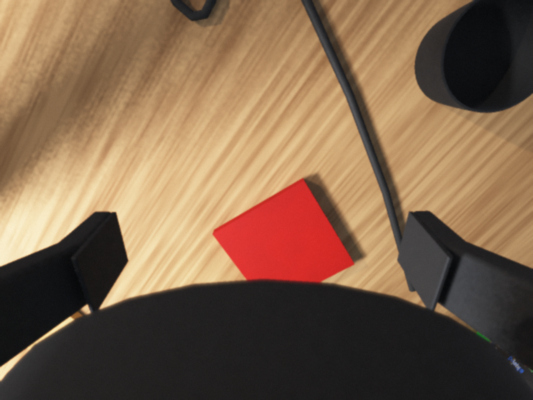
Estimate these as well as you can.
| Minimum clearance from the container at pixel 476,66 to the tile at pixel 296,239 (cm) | 10.3 |
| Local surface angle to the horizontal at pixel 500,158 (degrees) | 0 |
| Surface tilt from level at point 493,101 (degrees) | 86 |
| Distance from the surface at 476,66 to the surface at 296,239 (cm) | 17.4 |
